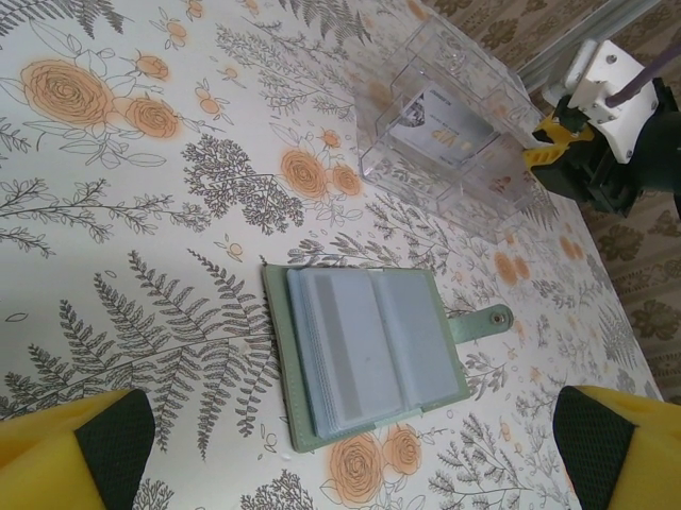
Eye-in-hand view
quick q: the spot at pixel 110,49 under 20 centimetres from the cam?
No

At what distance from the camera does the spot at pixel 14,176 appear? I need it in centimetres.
18.1

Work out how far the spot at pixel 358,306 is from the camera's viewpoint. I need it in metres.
0.269

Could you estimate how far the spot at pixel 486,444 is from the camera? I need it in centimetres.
31.1

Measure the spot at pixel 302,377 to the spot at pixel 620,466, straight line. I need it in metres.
0.174

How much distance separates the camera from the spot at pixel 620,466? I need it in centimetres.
7.2

